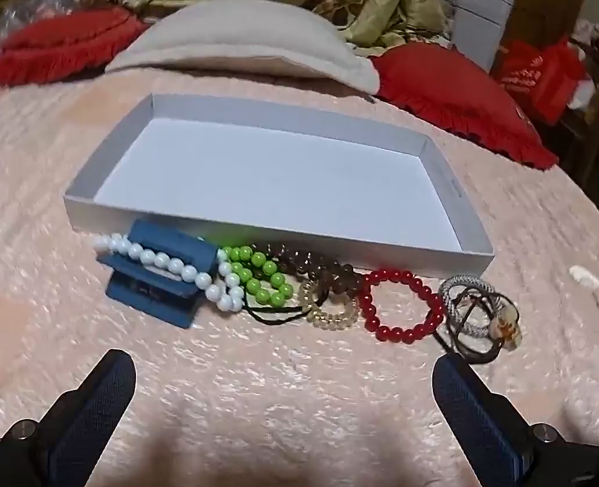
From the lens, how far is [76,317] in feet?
0.619

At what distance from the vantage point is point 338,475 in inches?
6.06

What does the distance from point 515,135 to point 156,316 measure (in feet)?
1.978

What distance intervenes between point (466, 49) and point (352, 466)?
1451mm

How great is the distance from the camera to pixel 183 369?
0.597ft

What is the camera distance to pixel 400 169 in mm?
388

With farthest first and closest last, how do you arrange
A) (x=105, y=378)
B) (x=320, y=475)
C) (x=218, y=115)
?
1. (x=218, y=115)
2. (x=320, y=475)
3. (x=105, y=378)

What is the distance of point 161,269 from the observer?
200 millimetres

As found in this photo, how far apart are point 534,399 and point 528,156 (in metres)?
0.472

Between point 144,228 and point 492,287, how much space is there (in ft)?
0.887

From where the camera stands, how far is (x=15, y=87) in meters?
0.434

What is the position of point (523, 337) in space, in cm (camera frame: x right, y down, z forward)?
(18.3, 7.3, 24.3)

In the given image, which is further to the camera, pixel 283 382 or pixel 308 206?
pixel 308 206

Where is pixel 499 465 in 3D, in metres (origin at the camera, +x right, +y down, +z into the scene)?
(0.048, 0.051, 0.063)

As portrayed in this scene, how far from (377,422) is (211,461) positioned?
93mm

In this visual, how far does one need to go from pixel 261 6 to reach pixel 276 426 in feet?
2.041

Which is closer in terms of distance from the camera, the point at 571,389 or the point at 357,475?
the point at 357,475

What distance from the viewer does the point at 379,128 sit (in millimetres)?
403

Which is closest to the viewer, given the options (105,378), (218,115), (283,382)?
(105,378)

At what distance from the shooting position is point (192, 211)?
0.274 m

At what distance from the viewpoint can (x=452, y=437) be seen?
176 mm

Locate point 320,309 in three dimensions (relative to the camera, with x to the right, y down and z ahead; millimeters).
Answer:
(14, 43, 232)

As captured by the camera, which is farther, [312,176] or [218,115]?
[218,115]
